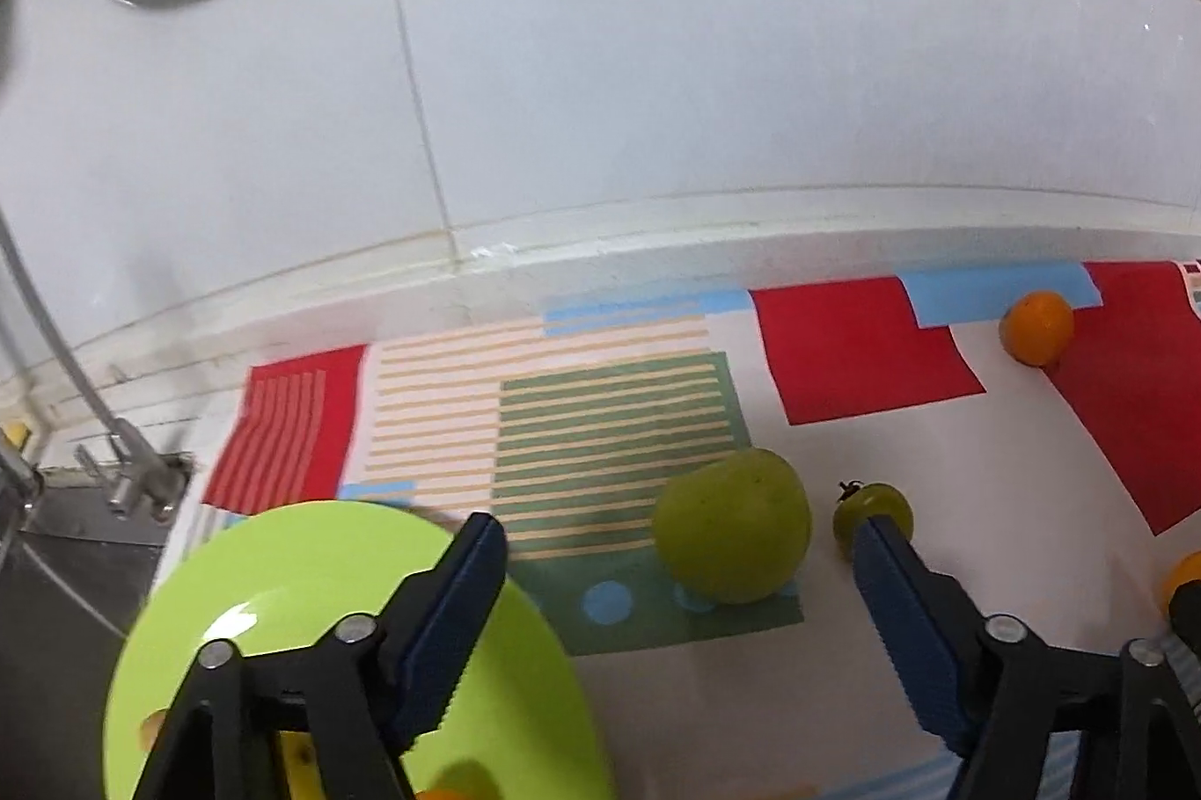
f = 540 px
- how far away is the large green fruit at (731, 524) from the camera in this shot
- 14.9 centimeters
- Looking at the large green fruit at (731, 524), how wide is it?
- 4.7 centimeters
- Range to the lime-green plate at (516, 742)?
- 12.4 centimeters
